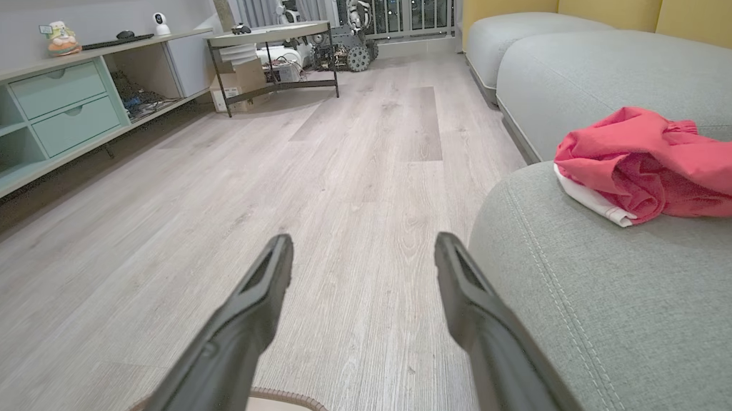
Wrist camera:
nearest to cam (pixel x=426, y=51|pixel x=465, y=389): pixel x=465, y=389
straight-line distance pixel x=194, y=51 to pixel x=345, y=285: 2.024 meters
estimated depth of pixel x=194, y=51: 2.165 meters
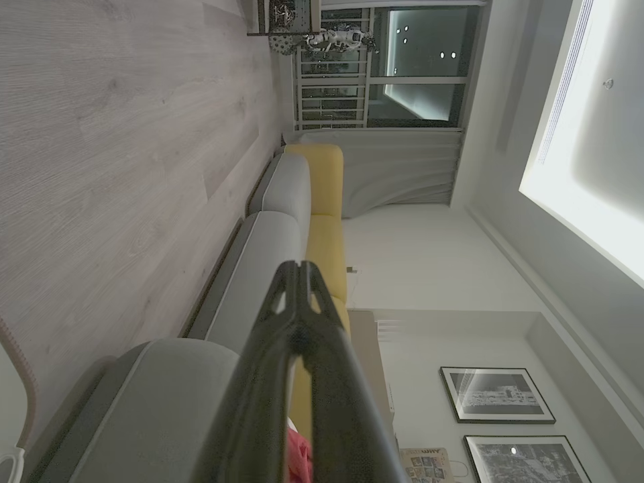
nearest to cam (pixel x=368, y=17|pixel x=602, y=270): pixel x=602, y=270
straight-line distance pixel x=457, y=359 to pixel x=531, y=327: 0.746 meters
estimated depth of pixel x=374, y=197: 4.087 meters
